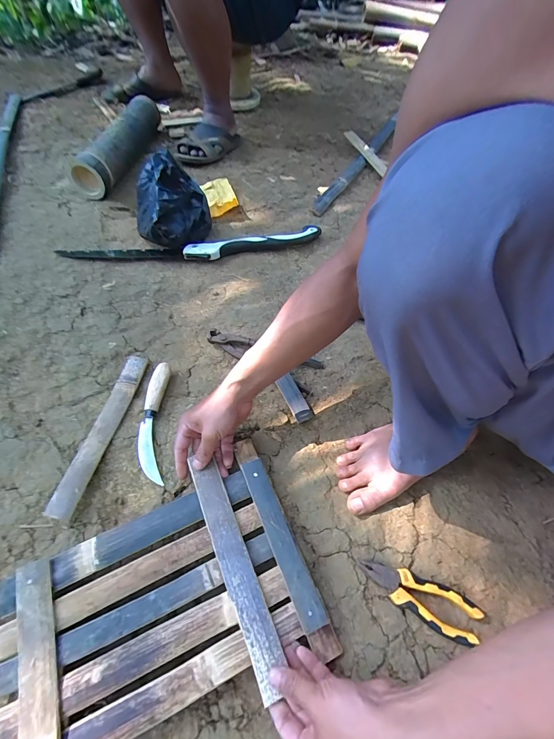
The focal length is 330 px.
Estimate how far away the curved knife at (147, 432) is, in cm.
53.5
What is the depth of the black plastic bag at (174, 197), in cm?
72.3
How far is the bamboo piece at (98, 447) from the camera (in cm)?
52.8
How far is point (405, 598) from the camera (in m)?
0.403
